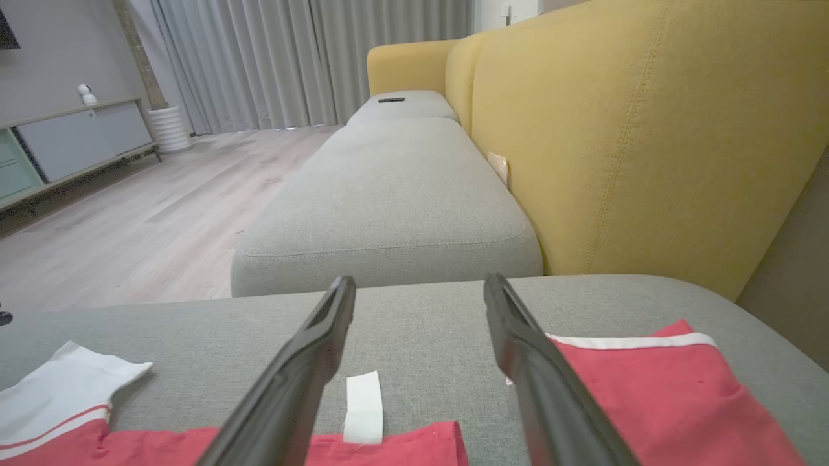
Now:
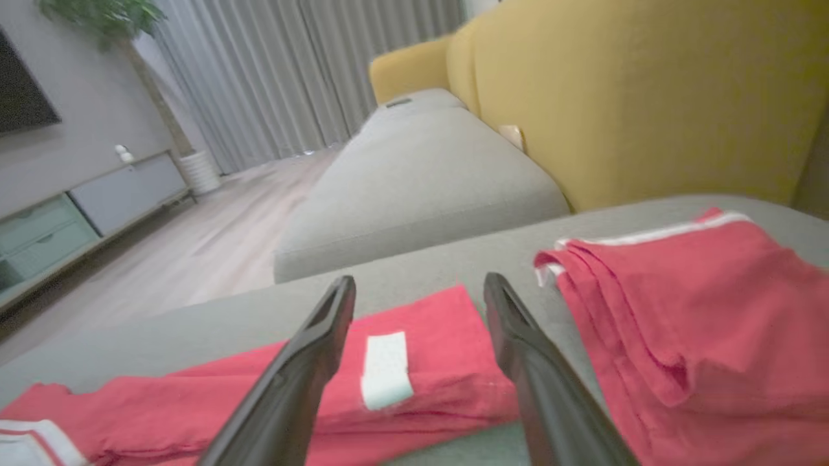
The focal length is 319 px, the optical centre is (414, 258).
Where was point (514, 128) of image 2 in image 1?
[502, 160]
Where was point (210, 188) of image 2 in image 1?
[177, 147]
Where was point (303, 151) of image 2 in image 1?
[285, 126]
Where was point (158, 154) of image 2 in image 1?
[125, 102]
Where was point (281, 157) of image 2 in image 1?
[260, 128]
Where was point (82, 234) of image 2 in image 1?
[24, 177]
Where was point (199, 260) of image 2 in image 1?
[153, 228]
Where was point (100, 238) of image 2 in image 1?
[44, 184]
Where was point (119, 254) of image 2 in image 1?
[64, 204]
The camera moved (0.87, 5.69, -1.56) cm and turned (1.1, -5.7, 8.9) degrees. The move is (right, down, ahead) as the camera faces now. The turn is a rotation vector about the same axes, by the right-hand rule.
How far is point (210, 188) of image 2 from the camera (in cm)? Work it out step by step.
Match in image 1: (177, 147)
Lens distortion: small
With the camera's turn undone = (177, 147) rotated by (-1.1, 5.7, -8.9) degrees = (212, 194)
Disparity in y = 194 - 188 = 6 px, too small to triangulate
Depth: about 306.4 cm
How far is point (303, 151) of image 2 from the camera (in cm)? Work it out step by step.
Match in image 1: (285, 126)
Lens distortion: small
With the camera's turn undone = (285, 126) rotated by (-1.1, 5.7, -8.9) degrees = (304, 156)
Disparity in y = 156 - 151 = 5 px, too small to triangulate
Depth: about 365.6 cm
